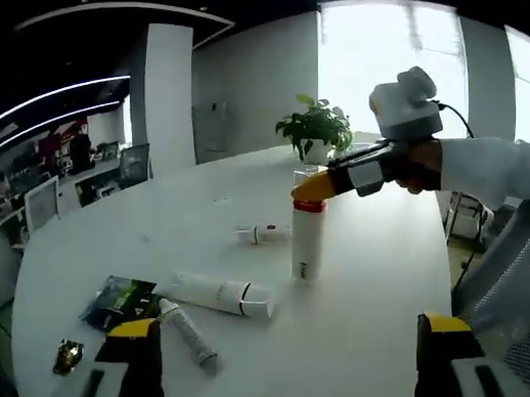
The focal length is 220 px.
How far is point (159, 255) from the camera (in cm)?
35.6
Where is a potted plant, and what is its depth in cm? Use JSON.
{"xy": [316, 130], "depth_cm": 96.0}
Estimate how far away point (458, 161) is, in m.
0.17
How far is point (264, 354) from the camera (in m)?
0.20
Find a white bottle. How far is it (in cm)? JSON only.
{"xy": [309, 212], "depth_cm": 25.0}
